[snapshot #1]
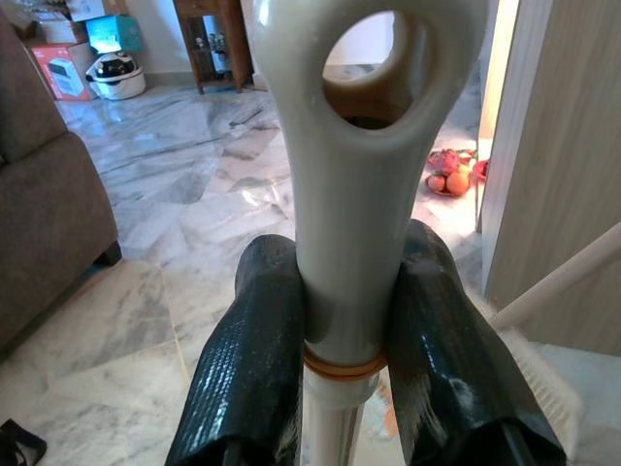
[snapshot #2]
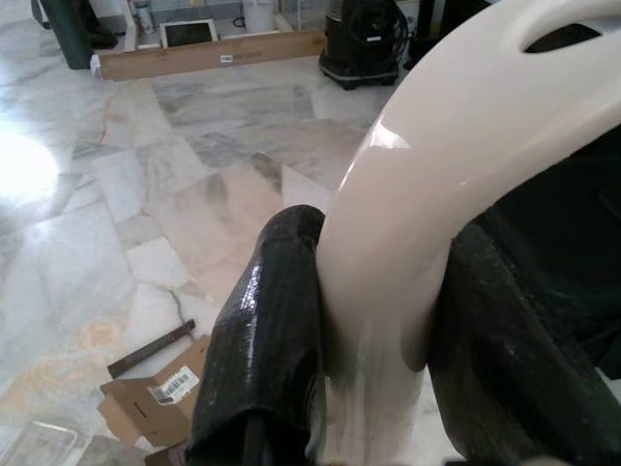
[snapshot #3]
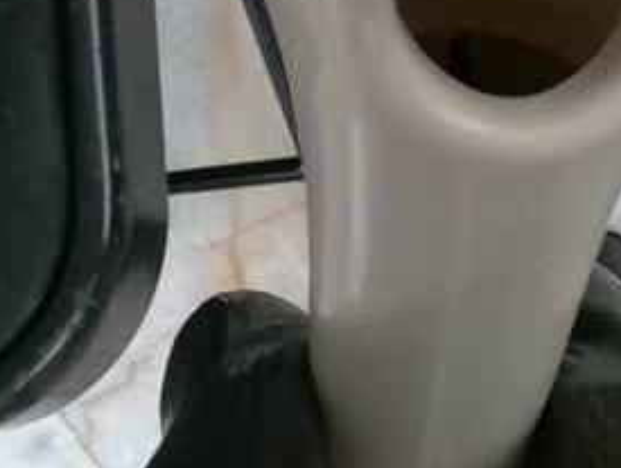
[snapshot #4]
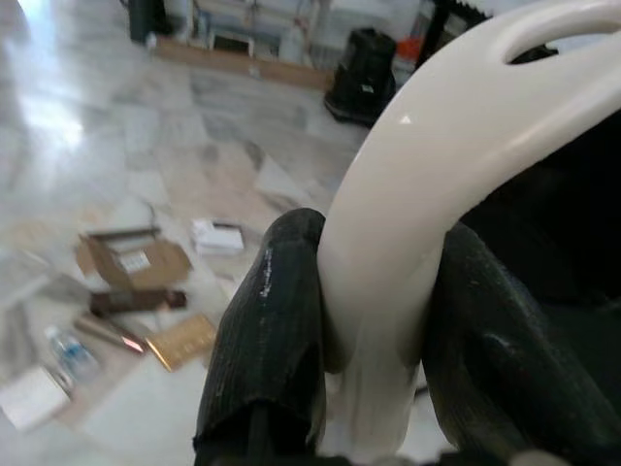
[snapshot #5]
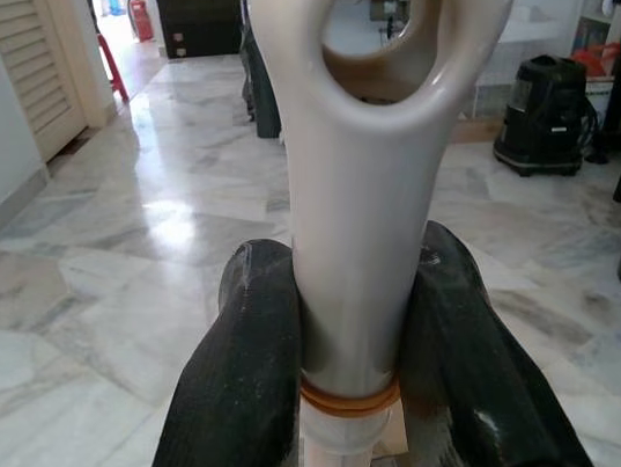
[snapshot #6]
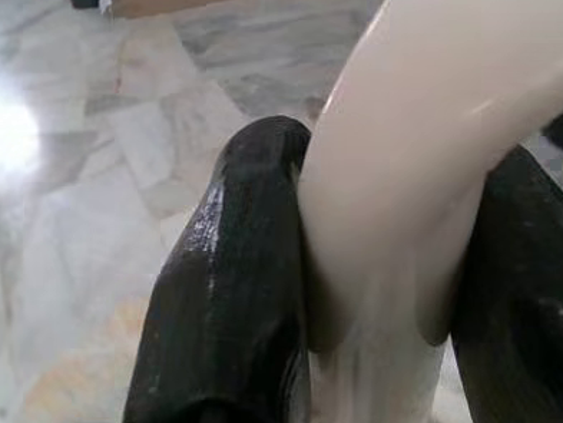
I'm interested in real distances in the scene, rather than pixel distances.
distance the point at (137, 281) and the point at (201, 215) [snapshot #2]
10.3 in
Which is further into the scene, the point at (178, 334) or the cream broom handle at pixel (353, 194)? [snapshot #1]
the point at (178, 334)
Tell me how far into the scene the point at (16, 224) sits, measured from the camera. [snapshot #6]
50.1 in
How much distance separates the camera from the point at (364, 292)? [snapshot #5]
2.9 in
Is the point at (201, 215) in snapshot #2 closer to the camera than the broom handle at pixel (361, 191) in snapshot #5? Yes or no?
no
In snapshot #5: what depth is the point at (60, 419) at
40.5 in
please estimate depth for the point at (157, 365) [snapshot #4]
33.3 in
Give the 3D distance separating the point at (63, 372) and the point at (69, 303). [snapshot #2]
7.0 in
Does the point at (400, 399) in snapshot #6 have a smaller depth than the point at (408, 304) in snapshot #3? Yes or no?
no
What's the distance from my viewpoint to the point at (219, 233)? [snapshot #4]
45.1 in
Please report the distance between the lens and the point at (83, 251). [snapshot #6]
46.6 in
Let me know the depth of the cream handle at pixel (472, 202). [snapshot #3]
2.3 in
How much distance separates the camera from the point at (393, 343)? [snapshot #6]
3.0 in
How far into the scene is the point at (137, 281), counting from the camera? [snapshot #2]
39.9 in
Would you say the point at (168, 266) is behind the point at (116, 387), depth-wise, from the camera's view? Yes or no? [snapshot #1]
yes
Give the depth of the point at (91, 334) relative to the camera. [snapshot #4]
33.6 in
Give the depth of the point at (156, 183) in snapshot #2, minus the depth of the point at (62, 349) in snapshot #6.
10.3 in
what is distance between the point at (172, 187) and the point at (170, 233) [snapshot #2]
7.9 in
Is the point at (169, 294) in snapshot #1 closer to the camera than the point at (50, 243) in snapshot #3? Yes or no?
no
